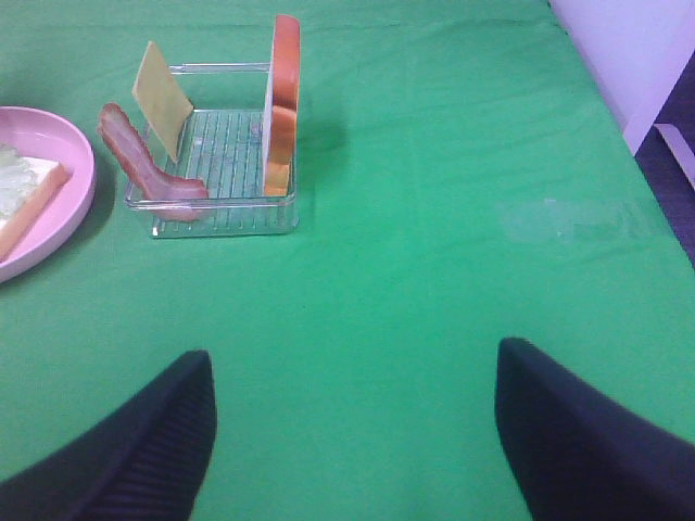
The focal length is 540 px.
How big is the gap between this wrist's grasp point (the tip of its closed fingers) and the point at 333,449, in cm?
25.5

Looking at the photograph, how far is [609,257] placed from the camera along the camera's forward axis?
1.504ft

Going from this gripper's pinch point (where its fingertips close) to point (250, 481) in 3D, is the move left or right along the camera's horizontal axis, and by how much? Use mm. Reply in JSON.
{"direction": "left", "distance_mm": 61}

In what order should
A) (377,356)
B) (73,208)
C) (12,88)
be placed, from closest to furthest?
(377,356), (73,208), (12,88)

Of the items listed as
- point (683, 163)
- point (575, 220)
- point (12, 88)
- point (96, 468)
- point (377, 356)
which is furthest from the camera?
point (683, 163)

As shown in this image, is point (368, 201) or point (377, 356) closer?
point (377, 356)

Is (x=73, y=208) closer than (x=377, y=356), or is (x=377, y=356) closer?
(x=377, y=356)

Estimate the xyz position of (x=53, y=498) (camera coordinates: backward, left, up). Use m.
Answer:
(-0.066, 0.035, -0.031)

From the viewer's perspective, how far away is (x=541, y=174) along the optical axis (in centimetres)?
52.0

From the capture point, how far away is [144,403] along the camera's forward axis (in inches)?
3.62

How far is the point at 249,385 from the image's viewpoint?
0.379 meters

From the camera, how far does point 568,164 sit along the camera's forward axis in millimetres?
530

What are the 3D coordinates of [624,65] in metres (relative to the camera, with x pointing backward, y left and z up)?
(-0.581, -0.294, 0.186)

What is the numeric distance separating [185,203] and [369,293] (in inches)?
6.47

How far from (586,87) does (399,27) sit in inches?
9.19

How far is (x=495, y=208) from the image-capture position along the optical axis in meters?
0.490

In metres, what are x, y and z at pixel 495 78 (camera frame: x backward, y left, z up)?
(-0.615, -0.167, 0.183)

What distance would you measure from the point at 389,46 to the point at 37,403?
1.685 ft

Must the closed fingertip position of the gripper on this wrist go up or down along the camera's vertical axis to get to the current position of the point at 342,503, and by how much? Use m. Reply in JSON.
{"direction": "down", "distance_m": 0.129}

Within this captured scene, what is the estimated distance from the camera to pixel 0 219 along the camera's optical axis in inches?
17.10

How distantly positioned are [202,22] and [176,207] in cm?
34.1

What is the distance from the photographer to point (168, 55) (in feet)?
2.055

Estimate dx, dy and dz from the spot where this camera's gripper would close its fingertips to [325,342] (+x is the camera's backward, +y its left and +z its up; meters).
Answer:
(-0.281, 0.017, -0.044)

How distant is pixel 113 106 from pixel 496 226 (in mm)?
329

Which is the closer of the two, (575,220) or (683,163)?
(575,220)

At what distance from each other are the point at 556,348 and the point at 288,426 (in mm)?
203

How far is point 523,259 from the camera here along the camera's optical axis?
454 mm
